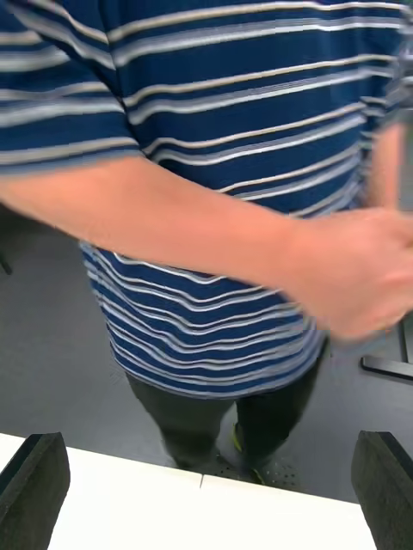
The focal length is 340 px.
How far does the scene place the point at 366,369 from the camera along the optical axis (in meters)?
1.345

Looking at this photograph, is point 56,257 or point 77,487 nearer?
point 77,487

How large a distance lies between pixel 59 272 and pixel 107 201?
181.6 centimetres

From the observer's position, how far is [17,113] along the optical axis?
0.701 feet

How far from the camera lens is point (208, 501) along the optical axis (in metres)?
0.413

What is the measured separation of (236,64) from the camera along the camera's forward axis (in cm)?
23.1

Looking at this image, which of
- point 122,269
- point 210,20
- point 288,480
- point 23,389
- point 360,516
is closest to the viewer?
point 210,20

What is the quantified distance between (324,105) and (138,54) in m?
0.144

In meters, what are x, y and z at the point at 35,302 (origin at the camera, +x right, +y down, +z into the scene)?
(-0.850, 0.137, 1.721)

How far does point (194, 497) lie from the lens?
418 mm

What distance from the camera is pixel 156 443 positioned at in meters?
1.169

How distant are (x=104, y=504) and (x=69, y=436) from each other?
2.999 ft

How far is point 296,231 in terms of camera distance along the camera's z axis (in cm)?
23.7

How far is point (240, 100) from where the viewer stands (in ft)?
0.796

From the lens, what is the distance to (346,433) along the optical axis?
117.1cm

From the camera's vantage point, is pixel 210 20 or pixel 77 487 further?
pixel 77 487

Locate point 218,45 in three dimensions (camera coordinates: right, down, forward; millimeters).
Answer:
(11, -154, 223)

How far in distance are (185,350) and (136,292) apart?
100mm

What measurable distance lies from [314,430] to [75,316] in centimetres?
116.1

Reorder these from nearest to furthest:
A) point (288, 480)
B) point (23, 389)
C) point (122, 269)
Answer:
point (122, 269)
point (288, 480)
point (23, 389)

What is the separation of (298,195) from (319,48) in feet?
0.350

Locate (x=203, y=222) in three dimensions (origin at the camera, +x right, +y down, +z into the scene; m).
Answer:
(0.001, -0.038, 0.238)

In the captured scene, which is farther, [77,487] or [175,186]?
[77,487]
